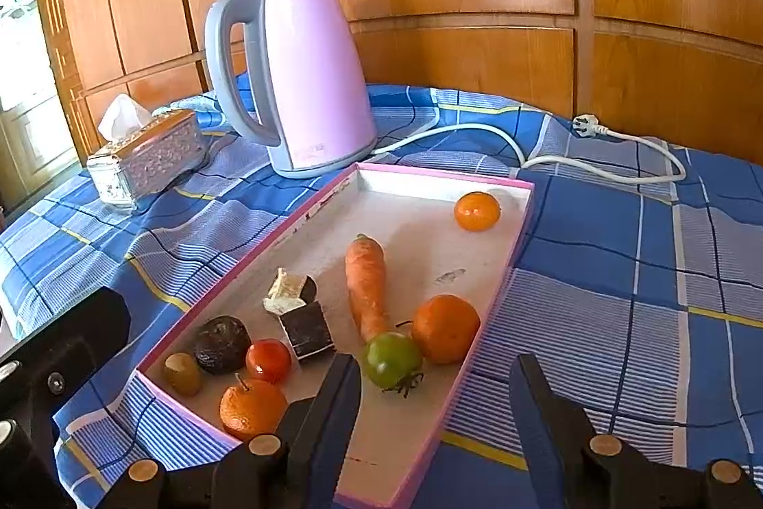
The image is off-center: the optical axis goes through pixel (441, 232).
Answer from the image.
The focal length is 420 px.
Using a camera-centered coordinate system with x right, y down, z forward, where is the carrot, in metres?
-0.043, 0.024, 0.274
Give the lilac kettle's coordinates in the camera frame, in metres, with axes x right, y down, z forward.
-0.147, -0.191, 0.413
